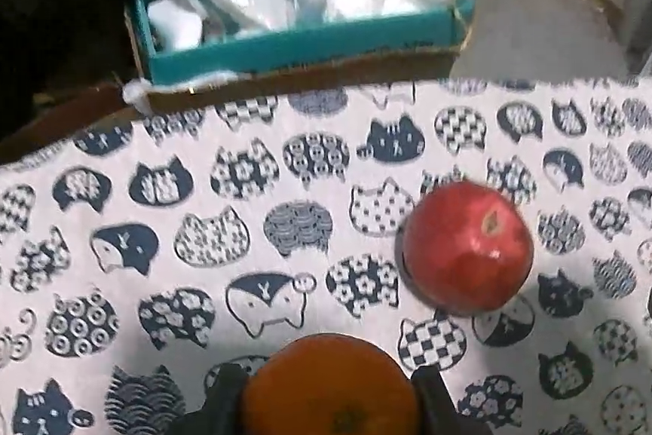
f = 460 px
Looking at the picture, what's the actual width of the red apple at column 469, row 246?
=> 6.7cm.
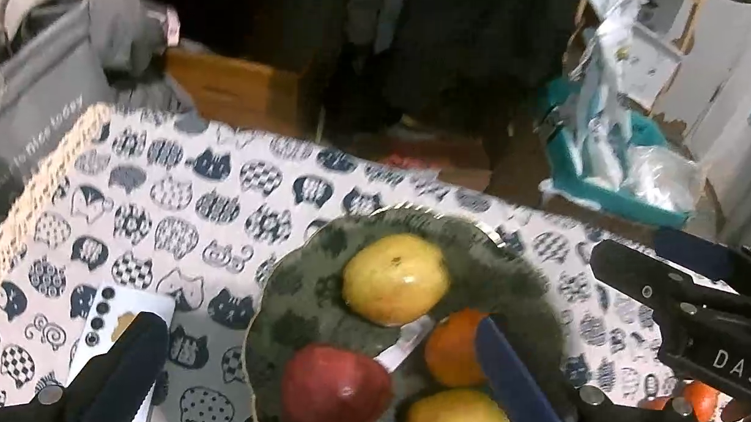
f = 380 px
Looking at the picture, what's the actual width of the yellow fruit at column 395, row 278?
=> 8.0cm.
